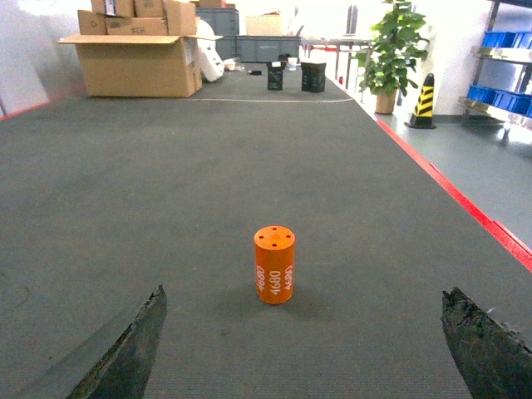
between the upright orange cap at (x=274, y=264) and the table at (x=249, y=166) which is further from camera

table

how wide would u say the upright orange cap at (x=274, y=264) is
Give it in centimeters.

4.1

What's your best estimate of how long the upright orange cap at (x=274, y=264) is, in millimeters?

88

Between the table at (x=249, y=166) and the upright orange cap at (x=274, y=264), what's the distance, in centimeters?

43.8

